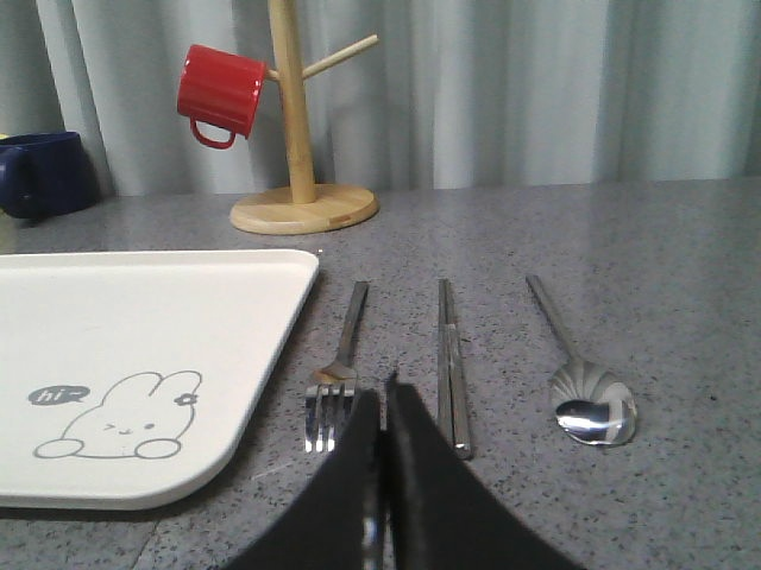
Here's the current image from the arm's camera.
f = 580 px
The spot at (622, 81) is 104 mm above the table.
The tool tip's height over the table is 99 mm.
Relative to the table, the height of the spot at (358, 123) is 75 mm.
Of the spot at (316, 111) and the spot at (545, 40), the spot at (316, 111) is lower.
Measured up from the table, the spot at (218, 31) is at 174 mm.
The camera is 173 mm above the table.
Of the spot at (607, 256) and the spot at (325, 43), the spot at (325, 43) is higher.
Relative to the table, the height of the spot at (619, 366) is 0 mm.
